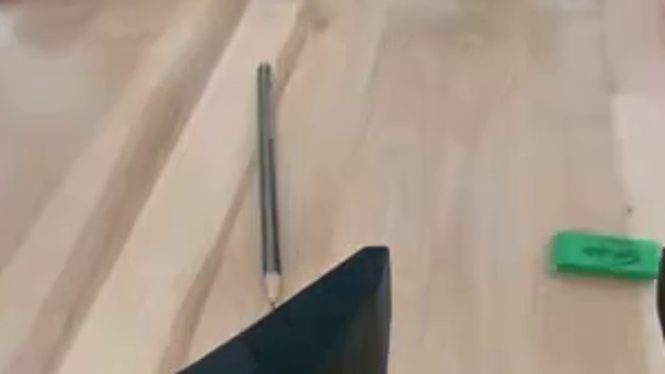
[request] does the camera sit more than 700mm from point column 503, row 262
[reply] No.
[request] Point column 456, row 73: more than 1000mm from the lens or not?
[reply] No.
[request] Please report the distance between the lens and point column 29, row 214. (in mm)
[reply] 365mm.
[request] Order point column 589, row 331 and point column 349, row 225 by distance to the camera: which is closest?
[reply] Point column 589, row 331.
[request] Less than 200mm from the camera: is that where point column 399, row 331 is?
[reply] No.
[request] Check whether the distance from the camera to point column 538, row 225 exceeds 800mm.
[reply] No.
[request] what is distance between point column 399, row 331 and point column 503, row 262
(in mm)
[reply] 58mm.
